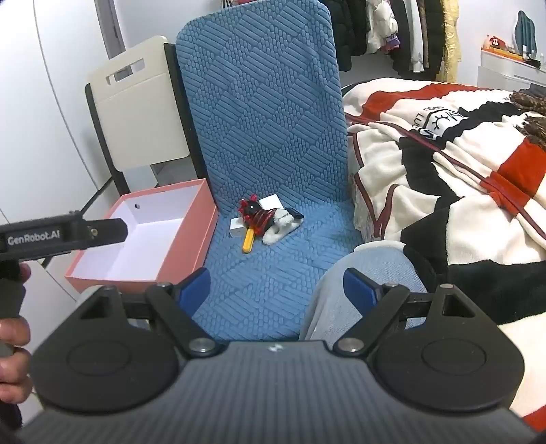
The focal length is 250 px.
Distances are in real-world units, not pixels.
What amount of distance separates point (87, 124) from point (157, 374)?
94.5 centimetres

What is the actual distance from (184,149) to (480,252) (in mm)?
642

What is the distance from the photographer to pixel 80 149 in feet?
2.095

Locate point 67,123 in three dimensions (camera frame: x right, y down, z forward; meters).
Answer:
(-0.670, -0.295, 0.568)

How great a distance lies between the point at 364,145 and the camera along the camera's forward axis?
499mm

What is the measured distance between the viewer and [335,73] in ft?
1.498

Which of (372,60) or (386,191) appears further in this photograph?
(372,60)

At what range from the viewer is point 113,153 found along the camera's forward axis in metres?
0.638

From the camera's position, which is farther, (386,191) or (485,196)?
(386,191)

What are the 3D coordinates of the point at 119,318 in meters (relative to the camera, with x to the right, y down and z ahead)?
(-0.047, 0.031, 0.061)

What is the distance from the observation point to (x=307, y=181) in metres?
0.609

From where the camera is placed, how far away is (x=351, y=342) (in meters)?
0.058

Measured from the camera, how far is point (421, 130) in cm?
42.9

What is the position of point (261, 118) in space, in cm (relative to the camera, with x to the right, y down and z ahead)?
(-3.2, -21.7, 53.7)

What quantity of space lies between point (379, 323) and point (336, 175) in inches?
21.64

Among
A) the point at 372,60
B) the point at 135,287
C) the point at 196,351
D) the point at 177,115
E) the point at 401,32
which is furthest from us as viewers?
the point at 372,60

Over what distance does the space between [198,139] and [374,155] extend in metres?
0.399

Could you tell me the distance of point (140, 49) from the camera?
467 mm

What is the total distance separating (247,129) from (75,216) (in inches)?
18.93

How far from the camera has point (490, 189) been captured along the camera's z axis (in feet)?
0.848

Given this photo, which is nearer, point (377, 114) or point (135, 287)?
point (135, 287)

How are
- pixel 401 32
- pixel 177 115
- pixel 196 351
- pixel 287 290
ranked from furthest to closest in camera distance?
pixel 401 32 → pixel 177 115 → pixel 287 290 → pixel 196 351

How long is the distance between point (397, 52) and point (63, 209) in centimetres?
161.7
